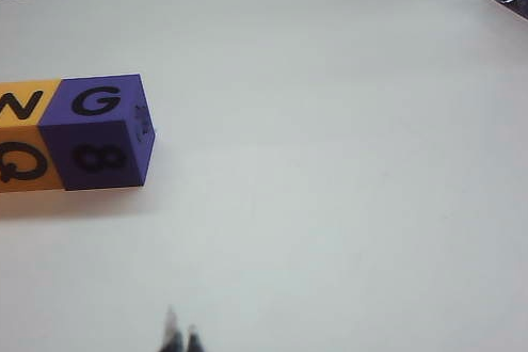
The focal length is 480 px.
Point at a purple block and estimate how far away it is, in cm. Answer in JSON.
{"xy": [96, 122], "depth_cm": 26.9}
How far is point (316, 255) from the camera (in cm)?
24.5
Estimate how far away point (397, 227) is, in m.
0.25
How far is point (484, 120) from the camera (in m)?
0.32
